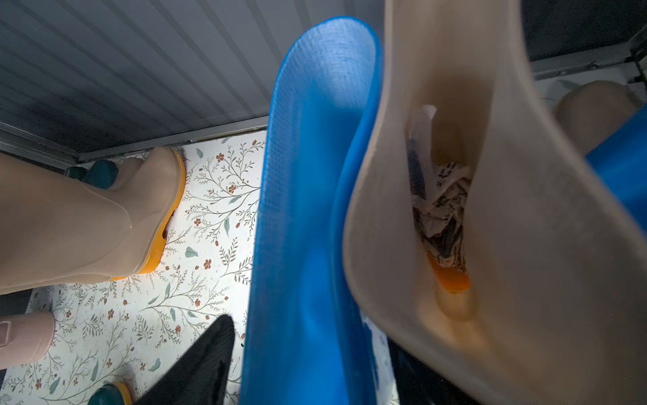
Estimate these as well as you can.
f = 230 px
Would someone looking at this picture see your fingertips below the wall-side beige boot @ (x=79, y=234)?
yes
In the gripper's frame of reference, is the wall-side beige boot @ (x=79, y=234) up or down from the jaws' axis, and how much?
down 9.7 centimeters
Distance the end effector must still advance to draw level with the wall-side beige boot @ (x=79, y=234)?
20.0 centimeters
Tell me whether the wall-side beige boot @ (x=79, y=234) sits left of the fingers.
yes
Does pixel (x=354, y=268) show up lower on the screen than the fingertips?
no
